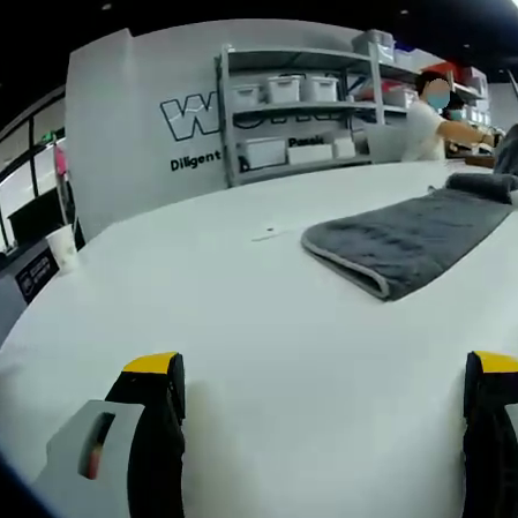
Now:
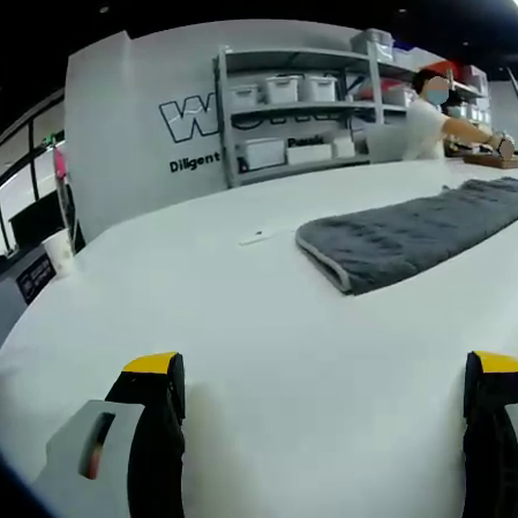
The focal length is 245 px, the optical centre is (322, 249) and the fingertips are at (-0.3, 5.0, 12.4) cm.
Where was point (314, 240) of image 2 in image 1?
[326, 244]
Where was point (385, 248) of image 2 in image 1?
[408, 250]
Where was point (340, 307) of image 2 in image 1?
[349, 308]
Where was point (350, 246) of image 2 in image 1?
[369, 249]
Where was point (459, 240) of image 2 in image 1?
[472, 239]
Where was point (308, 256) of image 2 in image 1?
[318, 259]
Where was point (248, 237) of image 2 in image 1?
[257, 234]
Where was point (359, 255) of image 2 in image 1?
[388, 258]
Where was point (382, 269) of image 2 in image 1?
[415, 271]
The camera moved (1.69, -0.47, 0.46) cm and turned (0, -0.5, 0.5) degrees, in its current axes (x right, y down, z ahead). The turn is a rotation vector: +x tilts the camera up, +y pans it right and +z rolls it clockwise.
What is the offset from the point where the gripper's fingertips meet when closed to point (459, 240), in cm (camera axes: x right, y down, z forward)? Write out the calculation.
Match in image 1: (472, 239)
Lens distortion: too large to triangulate
Estimated depth ≈ 23.1 cm
Right of the camera ≈ 14.6 cm
Down from the camera ≈ -0.9 cm
Offset = (right, down, depth) − fingertips = (14.6, -0.9, 23.1) − (-0.3, 5.0, 12.4) = (14.9, -5.9, 10.7) cm
Between the fingers? no
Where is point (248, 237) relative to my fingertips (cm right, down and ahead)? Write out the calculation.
Match in image 1: (257, 234)
Lens distortion: too large to triangulate
Estimated depth ≈ 33.4 cm
Right of the camera ≈ -10.3 cm
Down from the camera ≈ -1.7 cm
Offset = (right, down, depth) − fingertips = (-10.3, -1.7, 33.4) − (-0.3, 5.0, 12.4) = (-10.0, -6.7, 21.0) cm
Between the fingers? no
